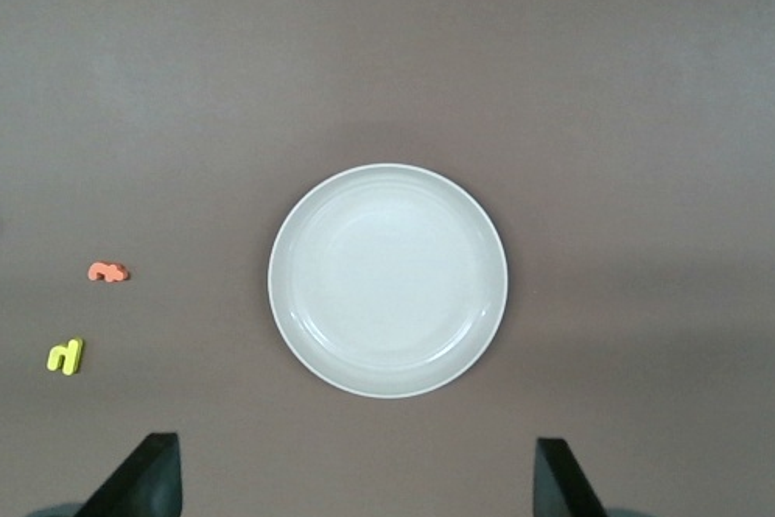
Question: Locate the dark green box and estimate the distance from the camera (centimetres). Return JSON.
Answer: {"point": null, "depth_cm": null}

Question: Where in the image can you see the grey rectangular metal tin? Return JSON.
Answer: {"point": null}

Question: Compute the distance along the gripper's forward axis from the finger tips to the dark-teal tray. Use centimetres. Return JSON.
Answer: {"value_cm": null}

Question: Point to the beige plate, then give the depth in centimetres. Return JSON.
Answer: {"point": [386, 281], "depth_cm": 52.0}

